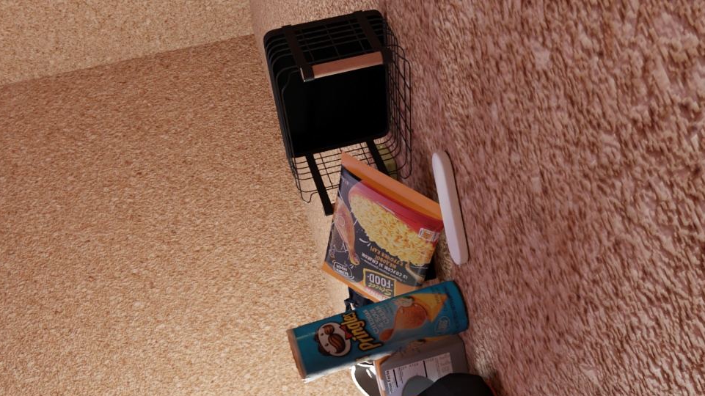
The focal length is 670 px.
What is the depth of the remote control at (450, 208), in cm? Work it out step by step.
Edges: (439, 150), (461, 264)
Real span across the line of sight ≈ 13.7 cm
Span in the image = sqrt((461 - 439)^2 + (264 - 150)^2) = 116 px
Depth = focal length * real span / span in the image = 670 * 13.7 / 116 = 79.1 cm
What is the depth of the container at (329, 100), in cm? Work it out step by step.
Edges: (290, 24), (330, 215)
Real span across the line of sight ≈ 26.1 cm
Span in the image = sqrt((330 - 290)^2 + (215 - 24)^2) = 195 px
Depth = focal length * real span / span in the image = 670 * 26.1 / 195 = 89.7 cm
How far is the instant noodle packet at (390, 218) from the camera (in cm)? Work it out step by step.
Edges: (396, 180), (355, 290)
Real span across the line of sight ≈ 16.0 cm
Span in the image = sqrt((396 - 355)^2 + (290 - 180)^2) = 117 px
Depth = focal length * real span / span in the image = 670 * 16.0 / 117 = 91.6 cm
